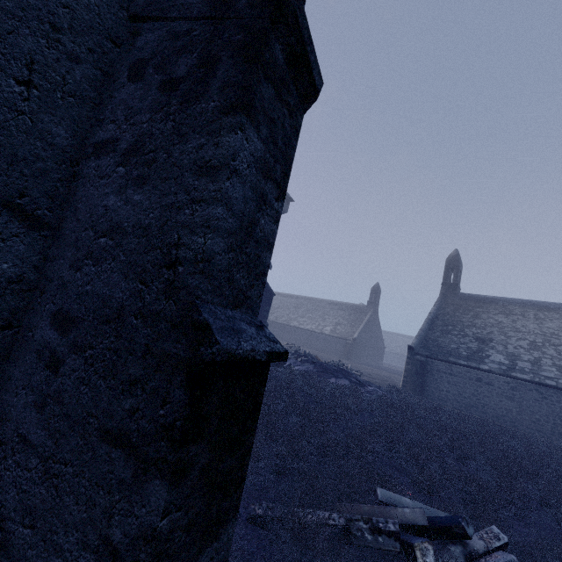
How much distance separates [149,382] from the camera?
1.16m

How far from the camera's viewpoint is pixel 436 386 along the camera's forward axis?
62.3 ft

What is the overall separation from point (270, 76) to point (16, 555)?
2524 millimetres

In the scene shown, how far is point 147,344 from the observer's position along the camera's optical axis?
3.96 ft

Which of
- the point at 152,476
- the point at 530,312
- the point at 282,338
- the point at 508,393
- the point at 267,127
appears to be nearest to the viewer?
the point at 152,476

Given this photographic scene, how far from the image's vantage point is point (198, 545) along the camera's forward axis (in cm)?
120

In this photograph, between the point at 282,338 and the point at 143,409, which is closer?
the point at 143,409

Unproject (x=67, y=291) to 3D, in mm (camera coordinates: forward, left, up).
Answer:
(1462, 1112, -57)

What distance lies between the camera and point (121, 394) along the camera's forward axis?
1193 mm

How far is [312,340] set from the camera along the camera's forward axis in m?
43.9

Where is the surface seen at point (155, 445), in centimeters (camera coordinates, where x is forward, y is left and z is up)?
(108, 48, -63)

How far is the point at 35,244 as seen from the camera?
1.54 meters

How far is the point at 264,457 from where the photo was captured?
14.1ft

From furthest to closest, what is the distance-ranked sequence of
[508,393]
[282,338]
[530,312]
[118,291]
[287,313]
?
1. [287,313]
2. [282,338]
3. [530,312]
4. [508,393]
5. [118,291]

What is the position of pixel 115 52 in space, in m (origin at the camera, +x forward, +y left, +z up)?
(1.75, 1.03, 1.42)

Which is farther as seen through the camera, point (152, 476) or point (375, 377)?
point (375, 377)

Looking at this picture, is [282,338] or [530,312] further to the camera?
[282,338]

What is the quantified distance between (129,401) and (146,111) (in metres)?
1.49

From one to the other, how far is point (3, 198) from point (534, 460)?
12.4 meters

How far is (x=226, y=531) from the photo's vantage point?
54.9 inches

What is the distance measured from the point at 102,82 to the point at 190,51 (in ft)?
2.01

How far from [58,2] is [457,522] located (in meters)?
5.66

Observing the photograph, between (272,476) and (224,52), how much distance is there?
4.55 metres
